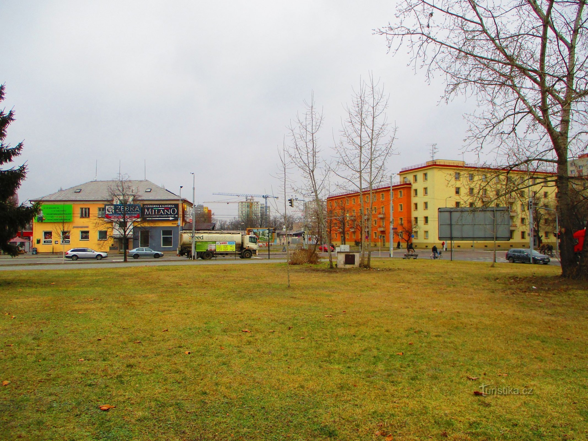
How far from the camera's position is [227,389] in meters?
4.64

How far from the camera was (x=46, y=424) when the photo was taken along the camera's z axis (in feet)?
12.2

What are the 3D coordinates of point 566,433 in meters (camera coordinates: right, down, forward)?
(2.42, 1.89, 3.56)

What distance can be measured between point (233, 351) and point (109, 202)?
48.7 metres

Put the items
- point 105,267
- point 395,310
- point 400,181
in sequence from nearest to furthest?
point 395,310
point 105,267
point 400,181

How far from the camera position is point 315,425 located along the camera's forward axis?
373cm

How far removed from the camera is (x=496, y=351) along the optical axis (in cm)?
615

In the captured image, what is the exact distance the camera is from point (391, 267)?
23.8 m

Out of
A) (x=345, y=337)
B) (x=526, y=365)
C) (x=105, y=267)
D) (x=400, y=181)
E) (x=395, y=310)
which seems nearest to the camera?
(x=526, y=365)

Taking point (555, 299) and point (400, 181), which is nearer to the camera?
point (555, 299)

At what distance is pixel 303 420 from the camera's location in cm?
383

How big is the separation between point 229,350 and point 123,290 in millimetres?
9243

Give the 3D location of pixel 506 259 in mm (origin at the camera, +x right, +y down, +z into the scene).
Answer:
(20026, 3670, 37688)

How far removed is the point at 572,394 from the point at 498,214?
85.1 ft

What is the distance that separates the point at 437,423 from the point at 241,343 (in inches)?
146

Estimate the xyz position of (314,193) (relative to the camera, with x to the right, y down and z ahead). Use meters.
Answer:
(1.22, -1.61, 23.94)

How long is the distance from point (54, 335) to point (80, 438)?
441cm

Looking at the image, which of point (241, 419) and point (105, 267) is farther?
point (105, 267)

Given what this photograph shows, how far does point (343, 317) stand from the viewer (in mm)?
8773

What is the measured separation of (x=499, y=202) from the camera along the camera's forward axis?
1374 centimetres

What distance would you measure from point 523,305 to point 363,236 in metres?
13.0

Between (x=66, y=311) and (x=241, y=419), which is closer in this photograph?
(x=241, y=419)

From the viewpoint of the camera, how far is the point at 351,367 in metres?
5.41
